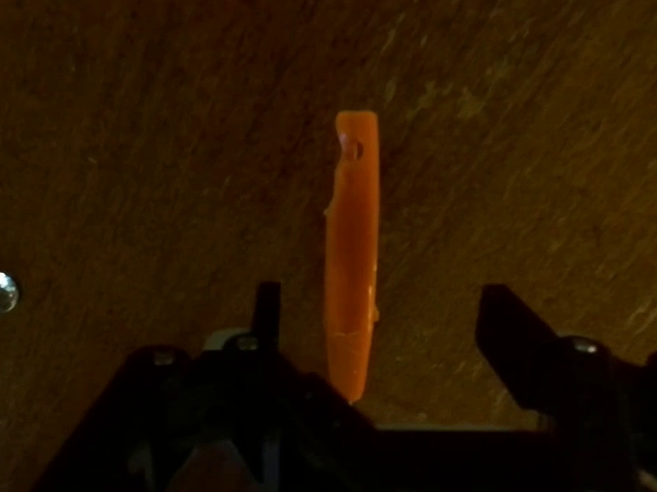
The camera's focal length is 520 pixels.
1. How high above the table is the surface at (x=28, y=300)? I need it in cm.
Its height is 0.0 cm.
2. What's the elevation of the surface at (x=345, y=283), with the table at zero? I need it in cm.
Its height is 4.3 cm.
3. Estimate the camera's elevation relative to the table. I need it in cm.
The camera is at 20.1 cm.
